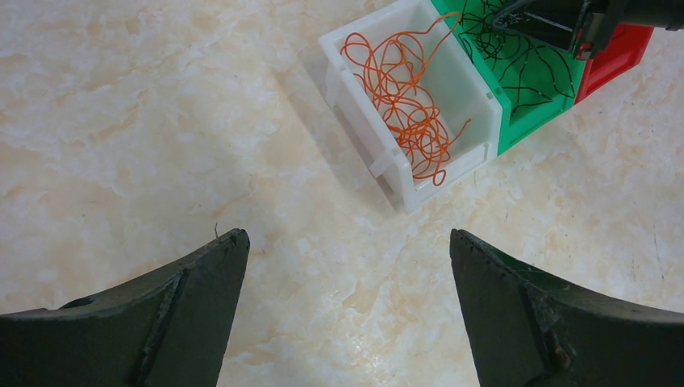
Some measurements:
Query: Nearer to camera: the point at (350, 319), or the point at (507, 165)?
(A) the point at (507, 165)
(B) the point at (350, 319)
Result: (B)
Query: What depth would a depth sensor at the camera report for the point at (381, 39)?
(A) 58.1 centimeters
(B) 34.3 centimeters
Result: (B)
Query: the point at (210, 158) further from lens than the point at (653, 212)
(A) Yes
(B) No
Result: (B)
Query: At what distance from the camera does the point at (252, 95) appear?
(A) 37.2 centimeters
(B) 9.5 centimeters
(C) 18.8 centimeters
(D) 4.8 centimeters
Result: (A)
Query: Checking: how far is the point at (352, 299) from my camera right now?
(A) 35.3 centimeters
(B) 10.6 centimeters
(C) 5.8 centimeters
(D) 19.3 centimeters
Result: (A)
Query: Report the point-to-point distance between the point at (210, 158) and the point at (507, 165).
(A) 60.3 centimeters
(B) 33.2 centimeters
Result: (B)
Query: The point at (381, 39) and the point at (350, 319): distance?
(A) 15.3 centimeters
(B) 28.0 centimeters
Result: (B)
